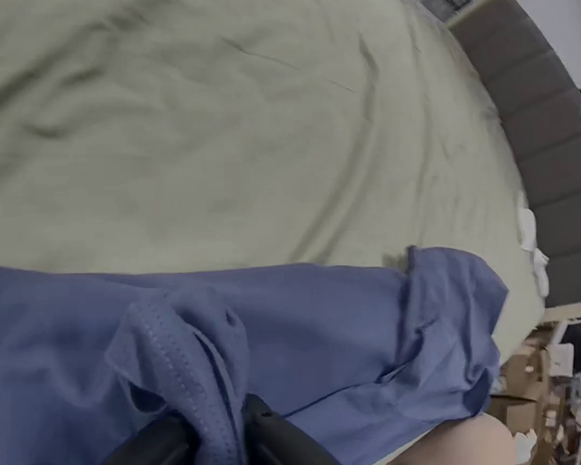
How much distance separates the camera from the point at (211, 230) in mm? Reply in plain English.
I'd say 168 mm.
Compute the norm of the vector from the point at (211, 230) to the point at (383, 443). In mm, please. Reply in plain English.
~187 mm
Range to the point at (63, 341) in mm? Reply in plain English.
It's roughly 93 mm from the lens.
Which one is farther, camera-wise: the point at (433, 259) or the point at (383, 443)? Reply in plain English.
I'd go with the point at (433, 259).
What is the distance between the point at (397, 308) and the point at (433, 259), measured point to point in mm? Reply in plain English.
Approximately 76 mm.
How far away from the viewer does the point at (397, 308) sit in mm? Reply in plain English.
It's 197 mm away.
